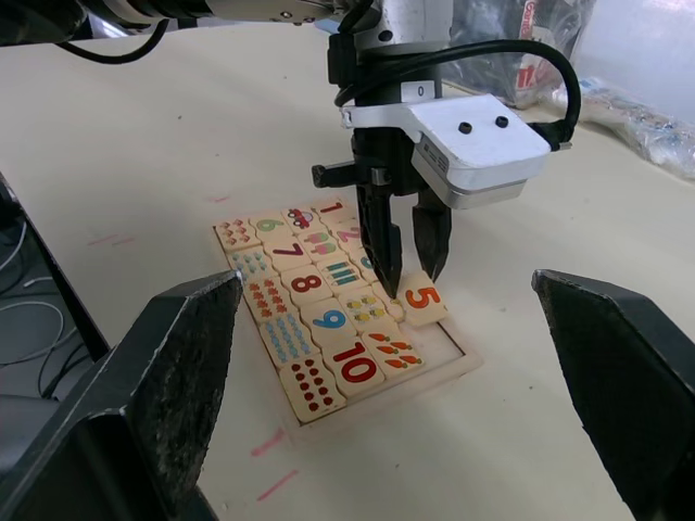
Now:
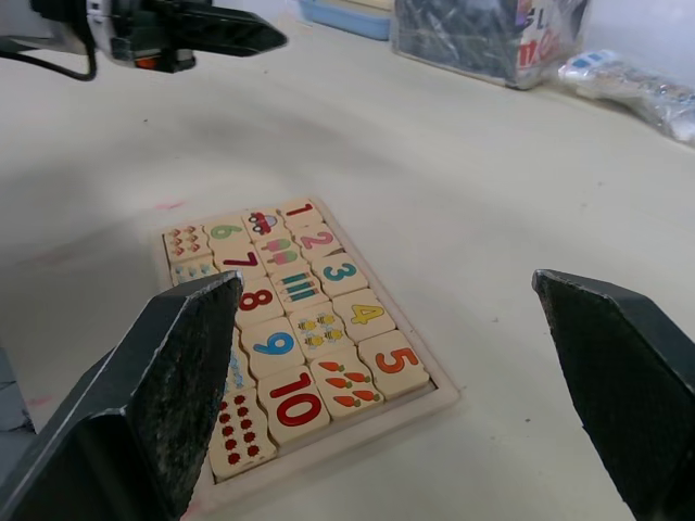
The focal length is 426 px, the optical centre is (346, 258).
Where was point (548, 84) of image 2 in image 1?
[543, 105]
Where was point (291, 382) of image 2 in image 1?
[349, 349]
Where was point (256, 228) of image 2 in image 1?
[296, 223]
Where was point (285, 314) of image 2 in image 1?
[334, 295]
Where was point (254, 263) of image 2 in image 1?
[300, 253]
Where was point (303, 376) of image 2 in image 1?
[357, 344]
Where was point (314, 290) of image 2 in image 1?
[355, 276]
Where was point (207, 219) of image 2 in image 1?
[252, 214]
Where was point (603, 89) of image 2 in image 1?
[591, 113]
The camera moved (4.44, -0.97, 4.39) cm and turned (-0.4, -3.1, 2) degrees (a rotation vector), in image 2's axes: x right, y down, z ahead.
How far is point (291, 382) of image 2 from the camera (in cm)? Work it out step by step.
Match in image 1: (349, 349)
Lens distortion: small
With the camera's turn undone = (349, 349) rotated by (0.4, 3.1, -2) degrees = (375, 346)
Shift in x = 375 − 291 = 84 px
Pixels from centre = 375 − 346 = 29 px
Depth = (focal length × move right − pixels from centre × move ahead) / shift = (426 × 4.44 − 29 × 4.39) / 84 = (1891.44 − 127.31) / 84 = 1764.13 / 84 = 21.0 cm
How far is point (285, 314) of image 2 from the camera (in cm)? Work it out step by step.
Match in image 1: (334, 295)
Lens distortion: small
With the camera's turn undone = (334, 295) rotated by (0.4, 3.1, -2) degrees = (358, 292)
Shift in x = 358 − 285 = 73 px
Pixels from centre = 358 − 346 = 12 px
Depth = (focal length × move right − pixels from centre × move ahead) / shift = (426 × 4.44 − 12 × 4.39) / 73 = (1891.44 − 52.68) / 73 = 1838.76 / 73 = 25.2 cm
